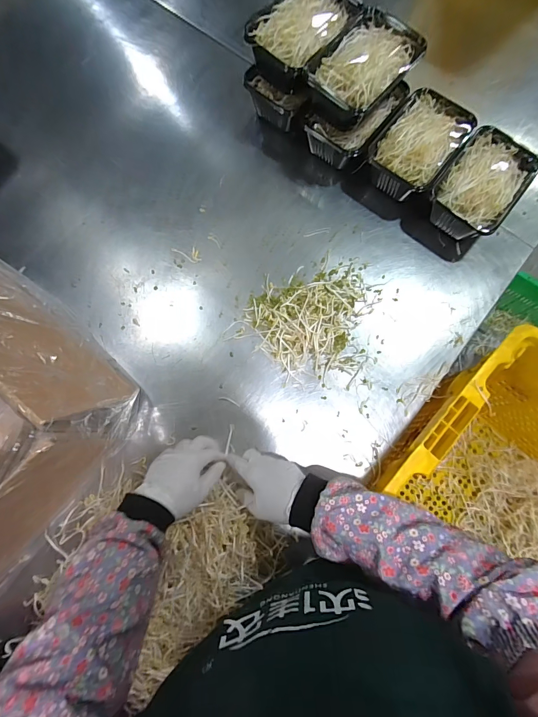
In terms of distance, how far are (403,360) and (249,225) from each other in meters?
0.348

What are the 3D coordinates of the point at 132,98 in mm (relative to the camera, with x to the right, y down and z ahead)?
(-260, -494, 677)

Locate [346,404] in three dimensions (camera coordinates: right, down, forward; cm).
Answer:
(12.2, 7.3, 55.7)

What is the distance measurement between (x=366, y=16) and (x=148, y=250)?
50.5 centimetres

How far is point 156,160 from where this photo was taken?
655mm

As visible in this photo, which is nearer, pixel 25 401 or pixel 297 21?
pixel 25 401

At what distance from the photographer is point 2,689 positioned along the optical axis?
28.2 cm

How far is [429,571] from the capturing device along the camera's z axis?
33.0cm

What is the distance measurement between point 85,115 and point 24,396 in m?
0.601

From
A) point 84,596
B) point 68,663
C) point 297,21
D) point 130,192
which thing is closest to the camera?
point 68,663

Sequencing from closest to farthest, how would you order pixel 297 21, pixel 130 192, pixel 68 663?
pixel 68 663
pixel 297 21
pixel 130 192

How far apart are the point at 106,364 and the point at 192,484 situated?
0.732ft

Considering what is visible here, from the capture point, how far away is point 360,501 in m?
0.391

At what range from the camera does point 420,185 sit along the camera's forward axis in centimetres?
58.7

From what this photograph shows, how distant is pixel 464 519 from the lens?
0.726 m

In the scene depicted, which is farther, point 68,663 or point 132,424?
point 132,424

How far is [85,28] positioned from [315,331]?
0.767 meters

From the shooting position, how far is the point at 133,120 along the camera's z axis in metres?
0.670

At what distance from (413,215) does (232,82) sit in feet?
1.431

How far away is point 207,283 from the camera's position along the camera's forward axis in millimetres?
603

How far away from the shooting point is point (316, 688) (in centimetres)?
23.9

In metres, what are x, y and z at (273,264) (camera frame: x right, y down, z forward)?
(0.007, -0.161, 0.608)

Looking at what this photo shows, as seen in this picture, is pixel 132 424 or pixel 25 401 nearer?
pixel 25 401
